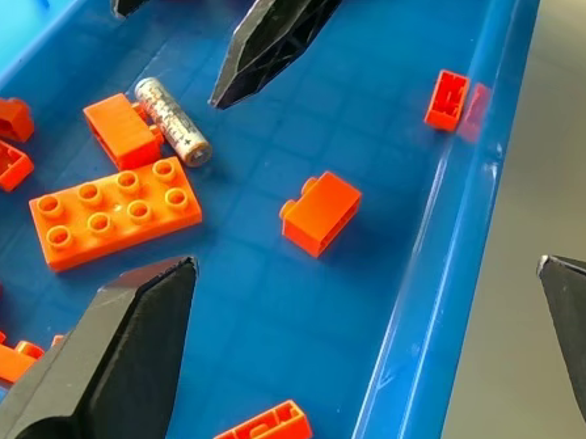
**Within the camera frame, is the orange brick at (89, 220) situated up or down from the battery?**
down

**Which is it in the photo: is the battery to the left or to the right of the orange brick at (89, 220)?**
right

